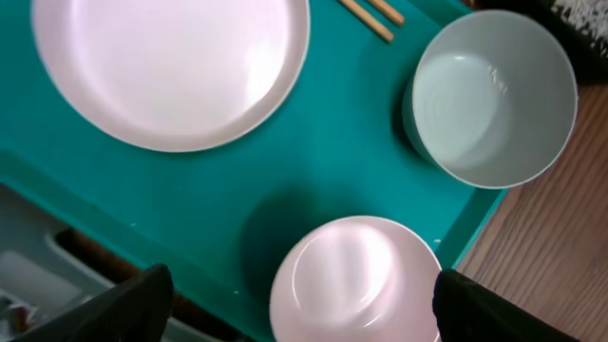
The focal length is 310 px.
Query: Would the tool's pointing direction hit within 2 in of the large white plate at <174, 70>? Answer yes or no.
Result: No
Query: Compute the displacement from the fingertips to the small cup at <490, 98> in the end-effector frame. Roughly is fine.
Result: 6 in right / 1 in up / 7 in forward
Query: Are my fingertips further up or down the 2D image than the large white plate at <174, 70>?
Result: Down
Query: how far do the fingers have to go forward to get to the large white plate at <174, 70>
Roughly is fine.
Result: 7 in
